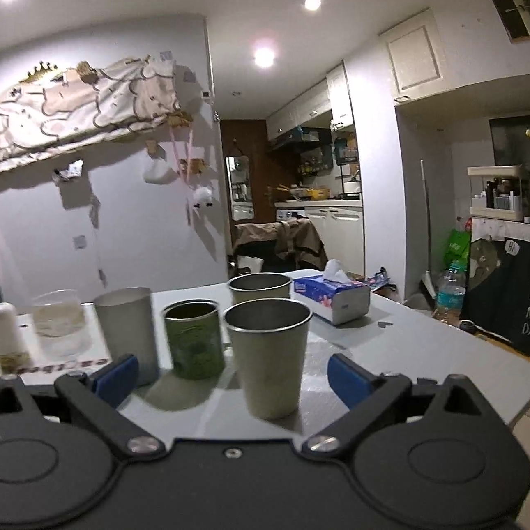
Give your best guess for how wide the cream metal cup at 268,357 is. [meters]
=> 0.07 metres.
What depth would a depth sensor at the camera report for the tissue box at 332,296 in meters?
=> 0.45 metres.
